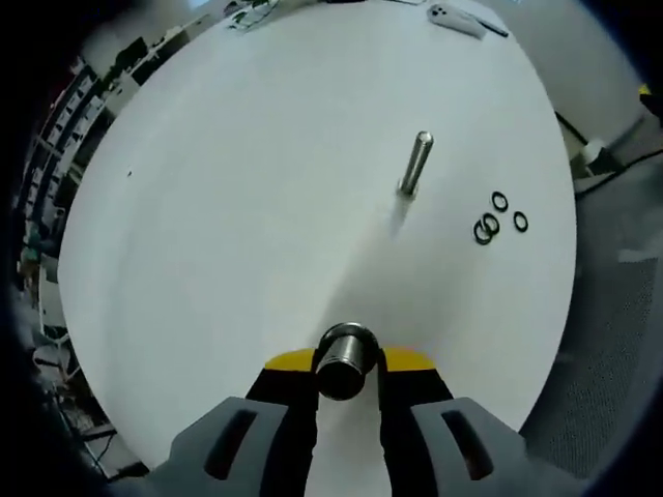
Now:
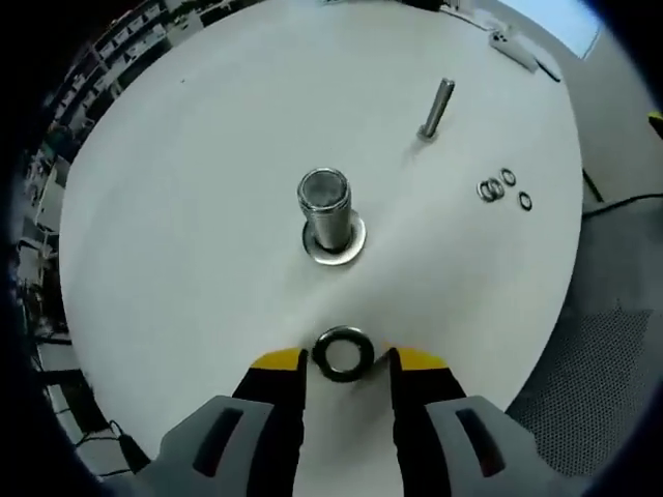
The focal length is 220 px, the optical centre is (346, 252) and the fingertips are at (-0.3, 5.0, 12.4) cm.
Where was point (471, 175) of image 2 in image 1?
[464, 218]
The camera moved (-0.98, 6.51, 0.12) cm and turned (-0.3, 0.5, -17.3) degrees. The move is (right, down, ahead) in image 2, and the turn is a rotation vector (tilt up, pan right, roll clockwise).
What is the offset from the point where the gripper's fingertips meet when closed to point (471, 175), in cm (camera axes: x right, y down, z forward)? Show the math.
Same point in image 1: (464, 218)
Lens distortion: too large to triangulate
Depth by eye ≈ 15.1 cm
Right of the camera ≈ 10.3 cm
Down from the camera ≈ -6.3 cm
From the fingertips = (right, down, depth) − fingertips = (10.3, -6.3, 15.1) − (-0.3, 5.0, 12.4) = (10.6, -11.3, 2.7) cm
Would the fingertips close on that exact spot? no
